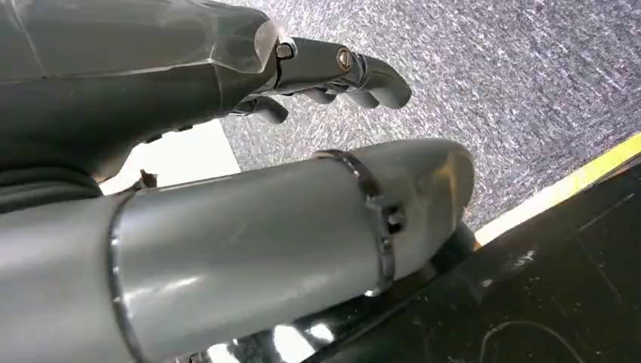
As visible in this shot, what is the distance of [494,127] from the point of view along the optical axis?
0.572 meters

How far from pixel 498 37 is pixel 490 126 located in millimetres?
151

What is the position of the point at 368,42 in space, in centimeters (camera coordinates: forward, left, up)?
(77.7, -10.3, 33.8)

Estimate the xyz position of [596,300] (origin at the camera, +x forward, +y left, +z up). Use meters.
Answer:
(0.070, -0.059, -0.026)

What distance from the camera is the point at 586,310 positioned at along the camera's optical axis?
0.228ft

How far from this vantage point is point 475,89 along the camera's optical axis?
589mm

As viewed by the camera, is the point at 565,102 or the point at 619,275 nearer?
the point at 619,275

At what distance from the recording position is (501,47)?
1.796 feet

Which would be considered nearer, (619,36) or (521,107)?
(619,36)

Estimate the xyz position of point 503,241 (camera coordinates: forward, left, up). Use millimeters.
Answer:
(81, -45, -15)

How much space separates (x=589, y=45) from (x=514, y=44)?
0.103 m

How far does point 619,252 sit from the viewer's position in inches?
3.00

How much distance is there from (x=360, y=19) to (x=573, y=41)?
467 millimetres

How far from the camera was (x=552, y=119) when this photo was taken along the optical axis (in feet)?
1.651

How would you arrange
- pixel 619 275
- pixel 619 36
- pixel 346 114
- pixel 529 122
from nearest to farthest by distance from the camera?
pixel 619 275 < pixel 619 36 < pixel 529 122 < pixel 346 114

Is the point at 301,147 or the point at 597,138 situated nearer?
the point at 597,138

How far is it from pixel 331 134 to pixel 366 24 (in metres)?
0.295

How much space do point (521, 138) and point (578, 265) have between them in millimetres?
548

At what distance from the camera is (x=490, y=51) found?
0.561 m

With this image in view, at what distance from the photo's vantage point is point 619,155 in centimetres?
45.1

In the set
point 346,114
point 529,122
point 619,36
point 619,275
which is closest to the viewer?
point 619,275

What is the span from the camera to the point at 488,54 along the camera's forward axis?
56.5cm

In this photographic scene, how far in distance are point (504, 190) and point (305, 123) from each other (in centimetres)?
61.1
